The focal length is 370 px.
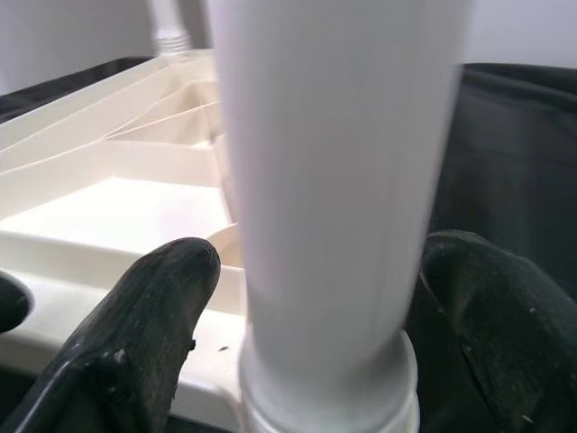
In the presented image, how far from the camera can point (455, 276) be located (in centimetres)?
8.0

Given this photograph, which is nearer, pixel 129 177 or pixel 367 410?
pixel 367 410

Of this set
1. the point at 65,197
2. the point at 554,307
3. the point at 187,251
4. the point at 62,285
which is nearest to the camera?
the point at 554,307

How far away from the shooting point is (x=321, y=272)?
0.218 ft

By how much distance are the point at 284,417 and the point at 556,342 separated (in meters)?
0.058

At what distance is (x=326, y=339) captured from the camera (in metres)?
0.075

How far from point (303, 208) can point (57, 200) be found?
0.984ft

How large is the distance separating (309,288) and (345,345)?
1.7 centimetres

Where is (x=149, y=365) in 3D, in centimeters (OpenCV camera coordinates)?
(-2.4, 2.6, 6.2)

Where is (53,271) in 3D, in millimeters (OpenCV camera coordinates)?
(-130, 34, 201)

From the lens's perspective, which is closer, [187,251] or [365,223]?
[365,223]

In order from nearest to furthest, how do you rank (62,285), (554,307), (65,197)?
1. (554,307)
2. (62,285)
3. (65,197)

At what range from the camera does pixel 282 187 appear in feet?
0.200

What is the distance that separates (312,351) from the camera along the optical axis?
77 millimetres

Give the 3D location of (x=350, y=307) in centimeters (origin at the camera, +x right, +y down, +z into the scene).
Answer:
(1.2, 1.9, 7.2)

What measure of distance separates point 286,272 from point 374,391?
3.7 centimetres

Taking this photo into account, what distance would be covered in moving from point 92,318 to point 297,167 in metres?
0.044

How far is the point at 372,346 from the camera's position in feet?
0.258

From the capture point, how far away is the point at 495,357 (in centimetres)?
6.7

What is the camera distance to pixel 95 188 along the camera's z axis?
30.3 cm

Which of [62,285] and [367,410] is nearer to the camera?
[367,410]

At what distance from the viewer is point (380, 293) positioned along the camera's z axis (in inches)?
2.83
